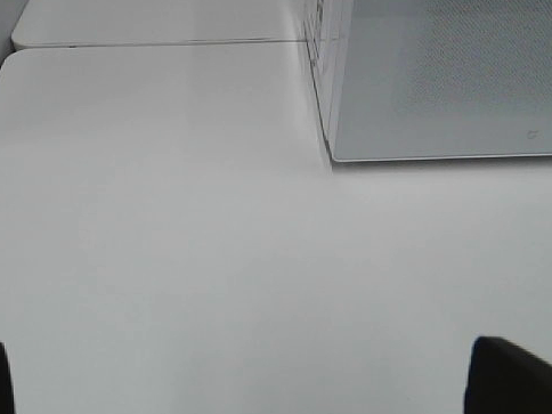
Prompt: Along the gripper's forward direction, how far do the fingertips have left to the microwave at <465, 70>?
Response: 34.7 cm

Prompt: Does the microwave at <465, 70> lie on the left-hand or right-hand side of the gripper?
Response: right

